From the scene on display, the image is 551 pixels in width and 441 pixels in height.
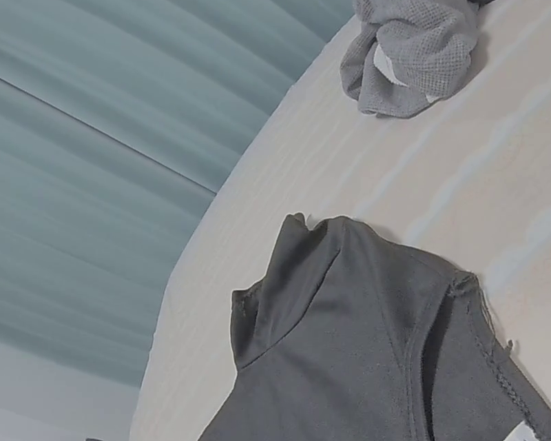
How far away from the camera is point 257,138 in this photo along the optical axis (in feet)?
4.167

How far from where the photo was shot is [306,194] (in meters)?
0.457

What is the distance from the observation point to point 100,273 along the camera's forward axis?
2016 mm

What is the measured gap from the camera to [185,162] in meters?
1.695

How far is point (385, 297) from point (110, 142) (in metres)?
1.724

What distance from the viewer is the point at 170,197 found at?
177.5 centimetres

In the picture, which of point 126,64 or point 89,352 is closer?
point 126,64

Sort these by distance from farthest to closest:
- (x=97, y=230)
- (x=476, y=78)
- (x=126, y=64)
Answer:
(x=97, y=230), (x=126, y=64), (x=476, y=78)

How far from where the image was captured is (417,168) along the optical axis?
26.1 centimetres

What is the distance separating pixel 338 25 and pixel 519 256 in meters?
1.468

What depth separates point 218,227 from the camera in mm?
1015

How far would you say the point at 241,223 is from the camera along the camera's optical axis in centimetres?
74.1

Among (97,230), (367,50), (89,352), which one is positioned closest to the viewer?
(367,50)

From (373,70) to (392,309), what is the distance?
0.274 meters

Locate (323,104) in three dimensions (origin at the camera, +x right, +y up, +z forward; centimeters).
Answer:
(7.8, 21.2, 67.0)

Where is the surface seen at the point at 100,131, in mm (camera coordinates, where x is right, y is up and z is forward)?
(-773, 410, 1643)

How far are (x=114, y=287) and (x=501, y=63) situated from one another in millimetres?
2168

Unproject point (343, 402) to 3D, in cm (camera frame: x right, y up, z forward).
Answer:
(3.6, -10.5, 19.0)

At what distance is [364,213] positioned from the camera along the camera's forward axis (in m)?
0.295

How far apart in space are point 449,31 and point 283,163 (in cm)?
43.1

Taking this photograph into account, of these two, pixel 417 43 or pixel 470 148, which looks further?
pixel 417 43

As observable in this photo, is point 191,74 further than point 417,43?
Yes

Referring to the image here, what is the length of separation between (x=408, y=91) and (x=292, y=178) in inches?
10.55
